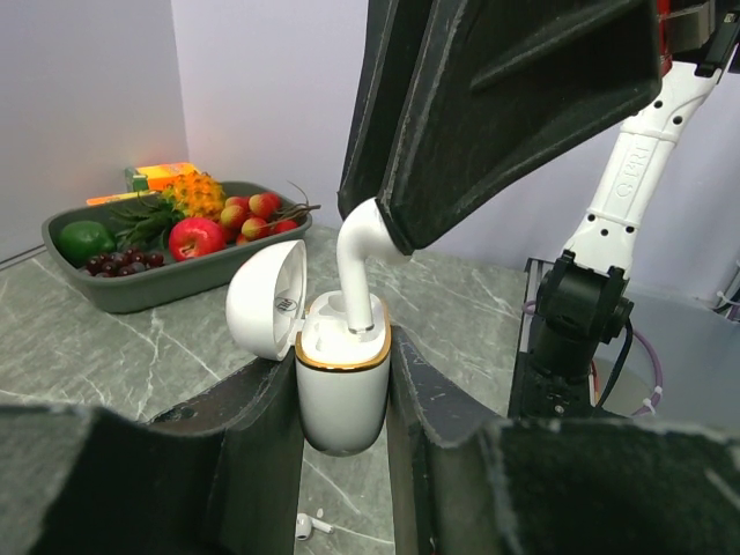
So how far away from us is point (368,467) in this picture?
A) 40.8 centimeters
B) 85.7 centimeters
A
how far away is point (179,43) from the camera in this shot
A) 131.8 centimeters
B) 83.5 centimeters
B
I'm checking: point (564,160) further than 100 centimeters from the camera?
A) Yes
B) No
B
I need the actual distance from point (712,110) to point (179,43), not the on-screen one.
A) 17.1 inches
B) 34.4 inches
B
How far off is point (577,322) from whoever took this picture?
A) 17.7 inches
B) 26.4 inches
A
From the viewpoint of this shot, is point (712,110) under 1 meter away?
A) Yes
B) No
A
